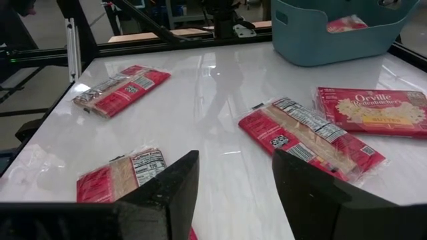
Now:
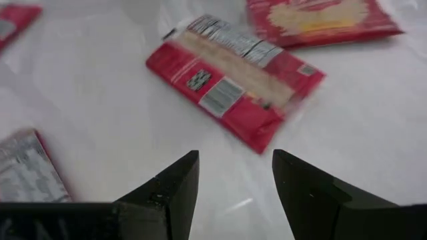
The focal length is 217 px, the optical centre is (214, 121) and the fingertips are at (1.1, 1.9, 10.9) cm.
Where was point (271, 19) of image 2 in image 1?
[339, 108]
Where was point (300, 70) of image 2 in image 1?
[363, 150]
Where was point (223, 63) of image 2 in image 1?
[299, 133]
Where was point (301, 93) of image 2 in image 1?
[362, 167]
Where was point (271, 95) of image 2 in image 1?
[337, 163]
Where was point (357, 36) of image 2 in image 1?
[415, 133]
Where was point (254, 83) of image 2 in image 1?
[323, 152]
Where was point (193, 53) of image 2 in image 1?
[275, 122]
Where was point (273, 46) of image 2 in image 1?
[339, 128]
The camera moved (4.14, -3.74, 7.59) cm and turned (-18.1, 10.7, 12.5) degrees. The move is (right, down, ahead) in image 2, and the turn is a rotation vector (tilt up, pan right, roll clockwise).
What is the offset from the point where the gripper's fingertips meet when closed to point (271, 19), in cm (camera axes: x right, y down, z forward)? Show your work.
Same point in image 1: (339, 108)
Lens distortion: small
Corrected for the turn = (339, 108) rotated by (18.1, -10.7, -12.5) degrees = (285, 17)
Parallax in x = 285 - 271 = 14 px
Pixels from centre = 285 - 214 = 71 px
Depth = (focal length * move right - pixels from centre * move ahead) / parallax = (217 * 4.14 - 71 * 7.59) / 14 = (898.38 - 538.89) / 14 = 359.49 / 14 = 25.7 cm
Right of the camera ≈ 6.8 cm
Down from the camera ≈ -12.2 cm
From the fingertips = (right, down, depth) - fingertips = (6.8, -12.2, 25.7) - (1.1, 1.9, 10.9) = (5.7, -14.1, 14.8) cm
Between the fingers? no
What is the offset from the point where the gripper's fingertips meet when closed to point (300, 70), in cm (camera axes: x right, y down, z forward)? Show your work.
Same point in image 1: (363, 150)
Lens distortion: small, but the shift is too small to rely on once the turn is undone
Depth ≈ 20.9 cm
Right of the camera = (x - centre x) * depth / focal length = (300 - 214) * 20.9 / 217 = 8.3 cm
Down from the camera = (y - centre y) * depth / focal length = (70 - 121) * 20.9 / 217 = -4.9 cm
From the fingertips = (right, down, depth) - fingertips = (8.3, -4.9, 20.9) - (1.1, 1.9, 10.9) = (7.2, -6.8, 10.0) cm
Between the fingers? no
